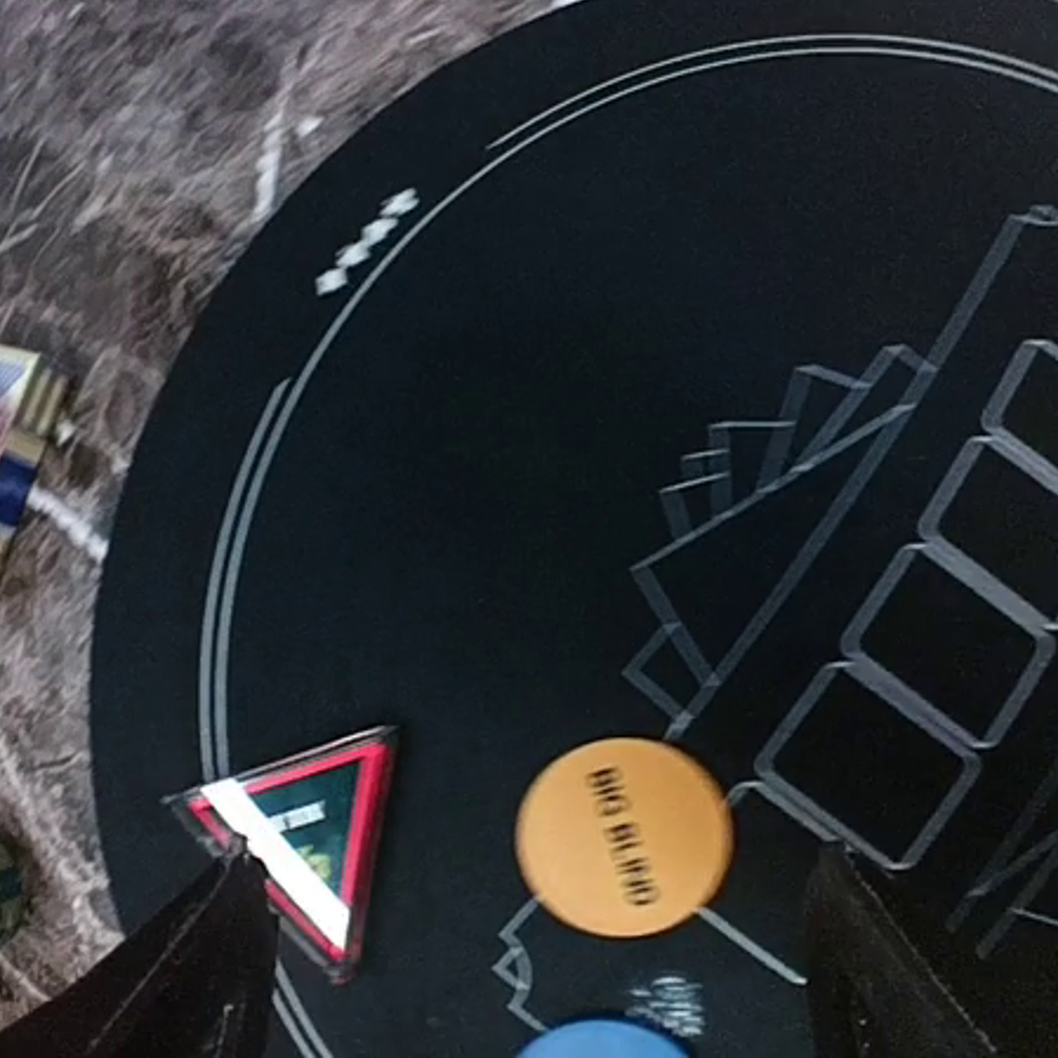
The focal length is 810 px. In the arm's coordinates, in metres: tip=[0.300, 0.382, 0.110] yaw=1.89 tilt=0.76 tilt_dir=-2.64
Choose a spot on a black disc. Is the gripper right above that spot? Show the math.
Black disc: pixel (781, 375)
Going straight down, the gripper lands at: (606, 825)
Offset right in the picture ≈ 0.048 m
Offset up in the picture ≈ 0.111 m
Picture right, in the arm's axes = (cos(yaw), sin(yaw)) = (cos(1.89), sin(1.89)) = (-0.314, 0.949)
Picture up, in the arm's axes = (-sin(yaw), cos(yaw)) = (-0.949, -0.314)
Move = offset right · picture right + offset up · picture up = 0.048 · (-0.314, 0.949) + 0.111 · (-0.949, -0.314) = (-0.120, 0.011) m
New position = tip + move = (0.300, 0.382) + (-0.120, 0.011) = (0.180, 0.393) m
Distance to move = √((-0.120)² + 0.011²) = 0.121 m
Lined up (within 0.02 m)? 0.121 ≥ 0.02, so no
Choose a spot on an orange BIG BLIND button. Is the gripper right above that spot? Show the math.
Orange BIG BLIND button: pixel (623, 821)
Going straight down, the gripper lands at: (606, 825)
Offset right in the picture ≈ 0.003 m
Offset up in the picture ≈ 0.001 m
Picture right, in the arm's axes = (cos(yaw), sin(yaw)) = (cos(1.89), sin(1.89)) = (-0.314, 0.949)
Picture up, in the arm's axes = (-sin(yaw), cos(yaw)) = (-0.949, -0.314)
Move = offset right · picture right + offset up · picture up = 0.003 · (-0.314, 0.949) + 0.001 · (-0.949, -0.314) = (-0.002, 0.003) m
New position = tip + move = (0.300, 0.382) + (-0.002, 0.003) = (0.298, 0.385) m
Distance to move = √((-0.002)² + 0.003²) = 0.004 m
Lined up (within 0.02 m)? 0.004 < 0.02, so yes
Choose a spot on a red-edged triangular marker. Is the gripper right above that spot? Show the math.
Red-edged triangular marker: pixel (309, 809)
Going straight down, the gripper lands at: (606, 825)
Offset right in the picture ≈ -0.078 m
Offset up in the picture ≈ 0.000 m
Picture right, in the arm's axes = (cos(yaw), sin(yaw)) = (cos(1.89), sin(1.89)) = (-0.314, 0.949)
Picture up, in the arm's axes = (-sin(yaw), cos(yaw)) = (-0.949, -0.314)
Move = offset right · picture right + offset up · picture up = -0.078 · (-0.314, 0.949) + 0.000 · (-0.949, -0.314) = (0.024, -0.074) m
New position = tip + move = (0.300, 0.382) + (0.024, -0.074) = (0.324, 0.308) m
Distance to move = √(0.024² + (-0.074)²) = 0.078 m
Lined up (within 0.02 m)? 0.078 ≥ 0.02, so no
